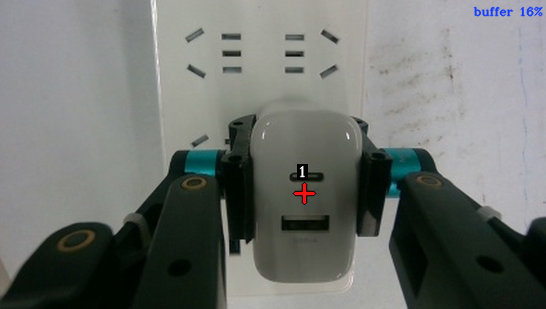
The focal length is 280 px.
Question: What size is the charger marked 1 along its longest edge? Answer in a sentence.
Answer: It's about 0.057 meters long.

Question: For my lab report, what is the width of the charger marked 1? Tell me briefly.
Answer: 0.031 meters wide.

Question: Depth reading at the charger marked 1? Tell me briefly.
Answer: 0.086 meters from the camera.

